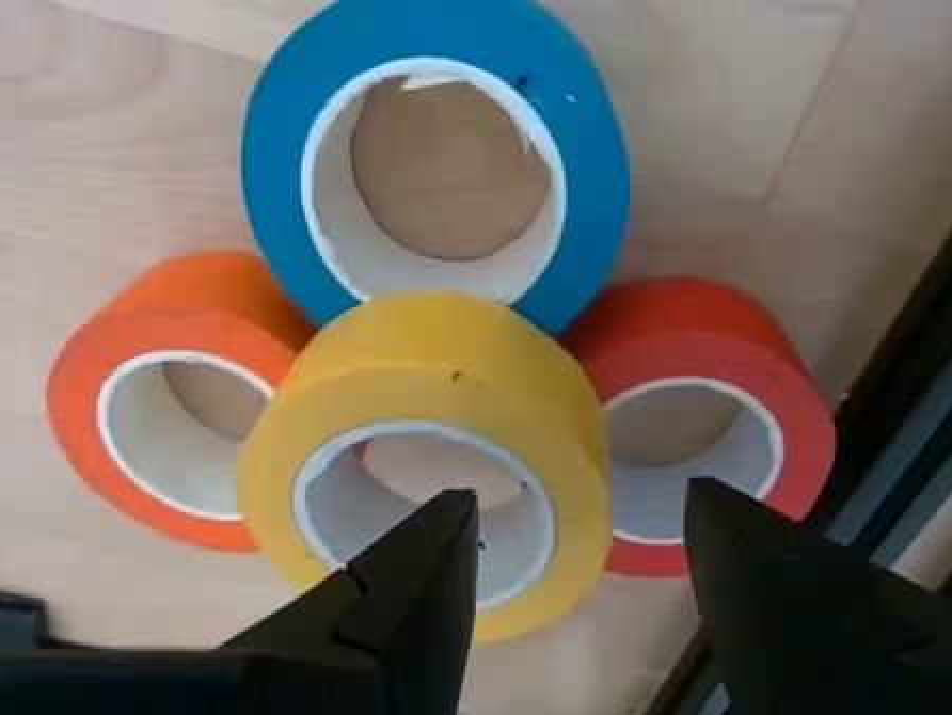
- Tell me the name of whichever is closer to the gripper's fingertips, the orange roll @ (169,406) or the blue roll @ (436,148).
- The blue roll
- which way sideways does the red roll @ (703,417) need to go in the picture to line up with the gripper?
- Left
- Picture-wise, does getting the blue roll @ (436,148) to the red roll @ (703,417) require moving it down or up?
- Down
